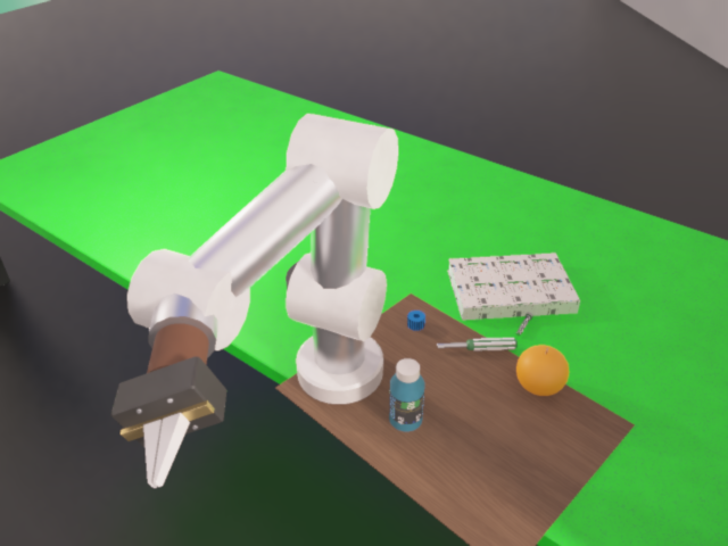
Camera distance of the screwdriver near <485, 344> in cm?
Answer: Roughly 102.2 centimeters
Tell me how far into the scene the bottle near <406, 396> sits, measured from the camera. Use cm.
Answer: Roughly 87.0 centimeters
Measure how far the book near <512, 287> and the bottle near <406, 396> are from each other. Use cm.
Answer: Roughly 33.8 centimeters
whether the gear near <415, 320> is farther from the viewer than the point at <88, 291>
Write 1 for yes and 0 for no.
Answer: 0
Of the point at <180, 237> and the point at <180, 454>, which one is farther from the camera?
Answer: The point at <180, 454>
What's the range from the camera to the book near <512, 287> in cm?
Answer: Roughly 111.5 centimeters
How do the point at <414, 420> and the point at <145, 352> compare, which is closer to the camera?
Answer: The point at <414, 420>
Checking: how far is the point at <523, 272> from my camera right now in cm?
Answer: Roughly 114.5 centimeters
